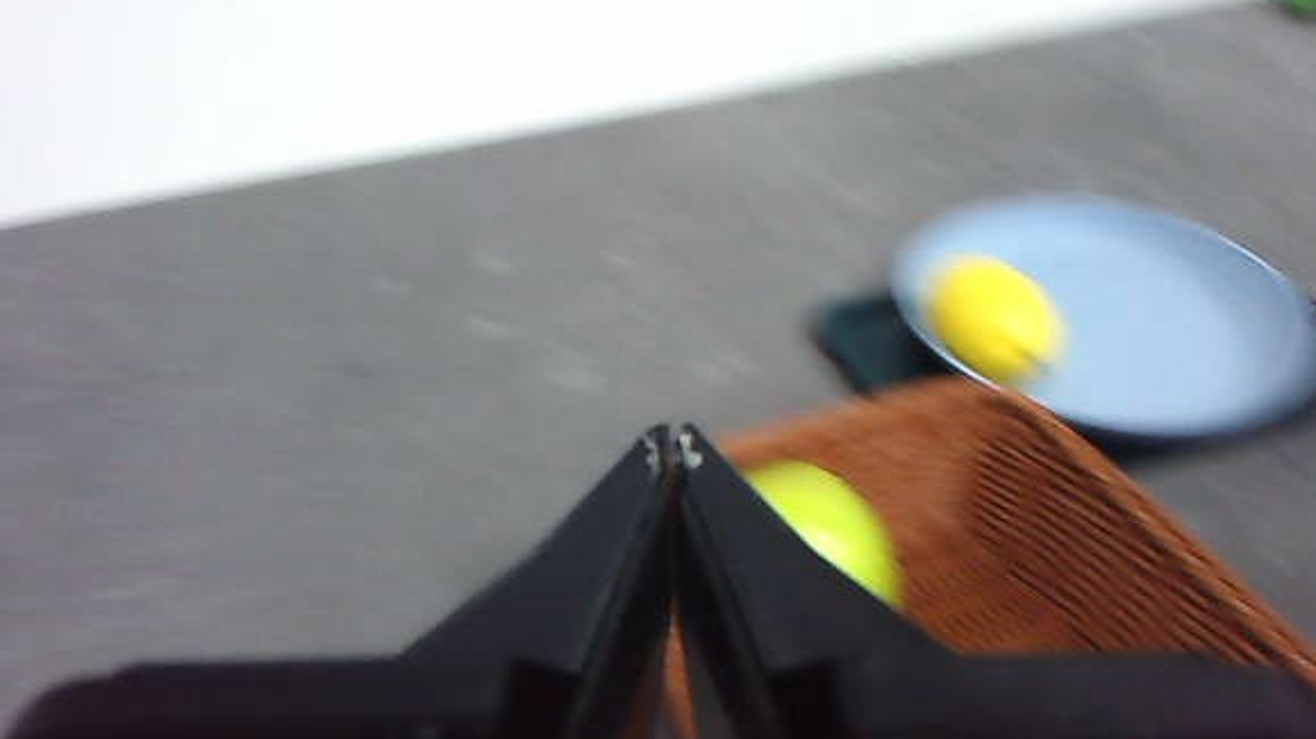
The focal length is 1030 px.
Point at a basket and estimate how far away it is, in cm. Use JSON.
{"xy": [1035, 551], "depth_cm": 42.3}
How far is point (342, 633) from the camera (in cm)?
42.8
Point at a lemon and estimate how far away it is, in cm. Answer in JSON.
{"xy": [996, 319], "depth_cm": 51.4}
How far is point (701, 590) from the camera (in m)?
0.099
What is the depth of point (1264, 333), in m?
0.556
